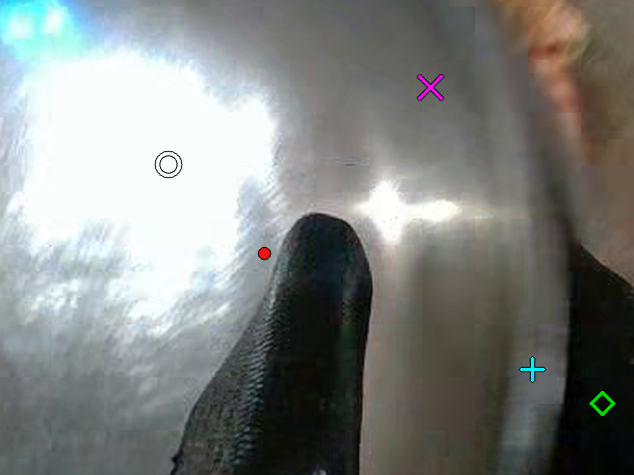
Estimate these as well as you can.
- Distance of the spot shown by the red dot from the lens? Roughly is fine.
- 124 millimeters.
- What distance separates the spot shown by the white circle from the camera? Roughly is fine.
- 128 millimeters.
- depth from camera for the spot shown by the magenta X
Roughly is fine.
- 100 millimeters.
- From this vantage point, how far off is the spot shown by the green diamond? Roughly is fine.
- 65 millimeters.
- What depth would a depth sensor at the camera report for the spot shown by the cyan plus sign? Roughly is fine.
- 71 millimeters.
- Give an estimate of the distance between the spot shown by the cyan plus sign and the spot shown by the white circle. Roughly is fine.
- 81 millimeters.
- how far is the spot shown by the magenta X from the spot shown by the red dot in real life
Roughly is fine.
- 44 millimeters.
